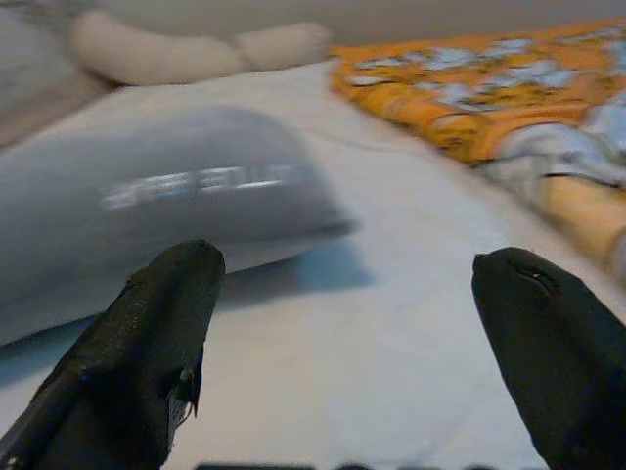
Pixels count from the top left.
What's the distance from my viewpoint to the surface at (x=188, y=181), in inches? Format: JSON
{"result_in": 13.2}
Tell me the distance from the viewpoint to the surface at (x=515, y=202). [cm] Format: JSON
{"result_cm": 45.0}
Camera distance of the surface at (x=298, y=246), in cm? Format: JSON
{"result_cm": 35.9}
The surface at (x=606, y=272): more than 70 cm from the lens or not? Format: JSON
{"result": false}
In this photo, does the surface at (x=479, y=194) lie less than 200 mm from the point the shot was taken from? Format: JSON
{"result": false}
